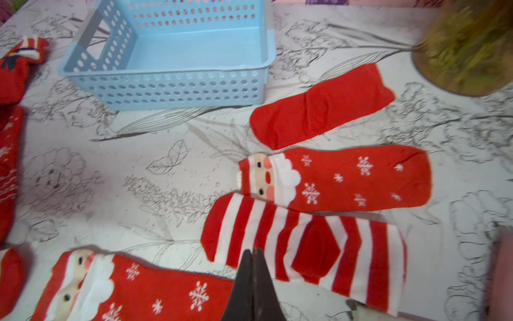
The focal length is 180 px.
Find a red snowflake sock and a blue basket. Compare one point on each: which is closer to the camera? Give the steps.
Red snowflake sock: pixel (367, 178), depth: about 24.3 cm
Blue basket: pixel (187, 52), depth: about 36.2 cm
Compare the depths: 24.3 < 36.2
Answer: red snowflake sock
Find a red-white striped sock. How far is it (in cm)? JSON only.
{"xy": [342, 253], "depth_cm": 20.0}
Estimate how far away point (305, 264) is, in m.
0.203
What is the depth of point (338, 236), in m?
0.205
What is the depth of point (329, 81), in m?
0.311
